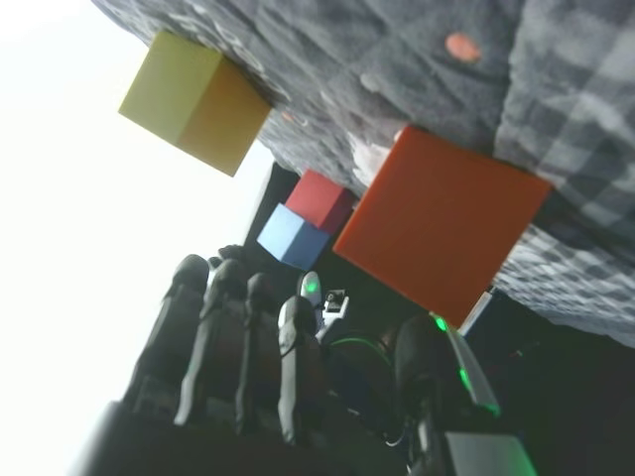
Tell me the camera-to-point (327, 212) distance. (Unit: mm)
423 mm

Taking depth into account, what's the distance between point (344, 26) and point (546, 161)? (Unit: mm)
61 mm

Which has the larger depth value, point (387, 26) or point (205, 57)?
point (205, 57)

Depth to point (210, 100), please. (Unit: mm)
172 mm

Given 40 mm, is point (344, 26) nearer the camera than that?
no

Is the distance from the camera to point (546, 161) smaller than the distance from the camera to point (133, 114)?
yes

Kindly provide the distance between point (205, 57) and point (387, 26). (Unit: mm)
131 mm

